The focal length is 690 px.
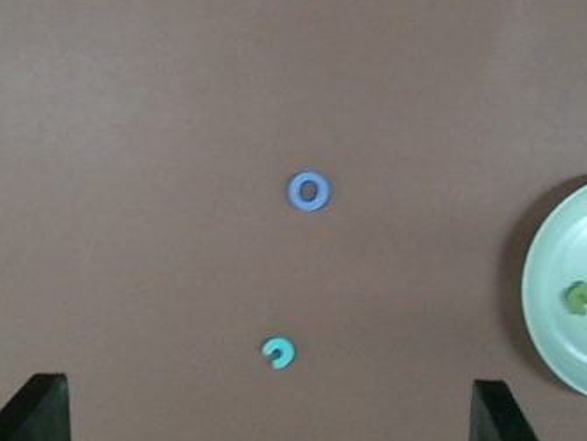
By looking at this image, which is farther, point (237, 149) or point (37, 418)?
point (237, 149)

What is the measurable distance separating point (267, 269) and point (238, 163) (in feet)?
0.308

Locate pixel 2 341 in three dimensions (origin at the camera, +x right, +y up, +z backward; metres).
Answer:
(-0.245, -0.101, -0.595)

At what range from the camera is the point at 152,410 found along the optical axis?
1.980ft

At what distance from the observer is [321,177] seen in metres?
0.584

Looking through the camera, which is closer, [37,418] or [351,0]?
[37,418]

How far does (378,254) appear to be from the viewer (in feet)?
1.956

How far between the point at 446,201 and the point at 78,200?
316 millimetres

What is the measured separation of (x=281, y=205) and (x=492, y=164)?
7.41 inches

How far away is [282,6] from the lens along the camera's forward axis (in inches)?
22.60

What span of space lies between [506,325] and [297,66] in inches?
11.48

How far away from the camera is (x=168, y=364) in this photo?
600 millimetres

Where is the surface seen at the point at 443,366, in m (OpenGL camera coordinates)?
(0.131, -0.126, -0.607)

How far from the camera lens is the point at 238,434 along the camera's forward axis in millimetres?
608

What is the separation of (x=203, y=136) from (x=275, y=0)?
0.132 m

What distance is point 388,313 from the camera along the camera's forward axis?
601 mm

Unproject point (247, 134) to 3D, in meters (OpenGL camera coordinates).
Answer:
(-0.039, 0.074, -0.584)

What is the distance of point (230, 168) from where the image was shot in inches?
23.06

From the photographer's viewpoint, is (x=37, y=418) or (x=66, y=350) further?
(x=66, y=350)

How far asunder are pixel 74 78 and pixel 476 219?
0.366 meters

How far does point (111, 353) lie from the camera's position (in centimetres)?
59.8
